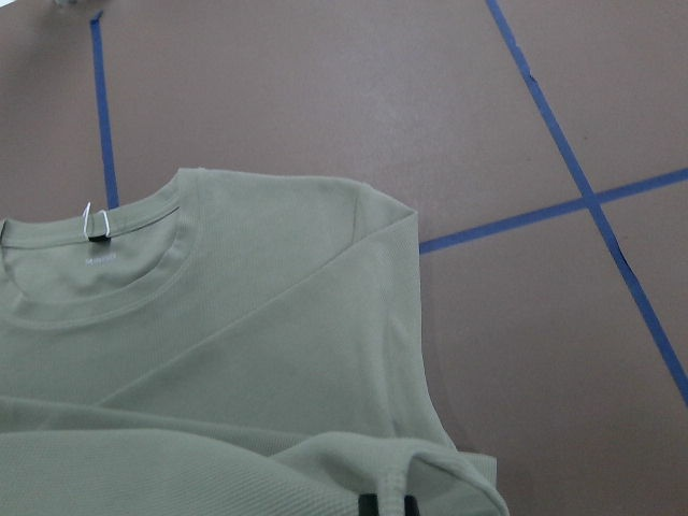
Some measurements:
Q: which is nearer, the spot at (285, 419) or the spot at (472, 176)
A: Should be the spot at (285, 419).
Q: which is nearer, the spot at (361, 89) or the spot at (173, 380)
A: Should be the spot at (173, 380).
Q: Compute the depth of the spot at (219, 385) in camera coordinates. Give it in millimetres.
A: Roughly 376 millimetres.
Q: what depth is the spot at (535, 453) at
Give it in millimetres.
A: The spot at (535, 453) sits about 348 millimetres away.
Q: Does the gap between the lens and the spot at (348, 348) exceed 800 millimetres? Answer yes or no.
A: No
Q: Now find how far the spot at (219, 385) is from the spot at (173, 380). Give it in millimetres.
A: I'd say 36 millimetres.
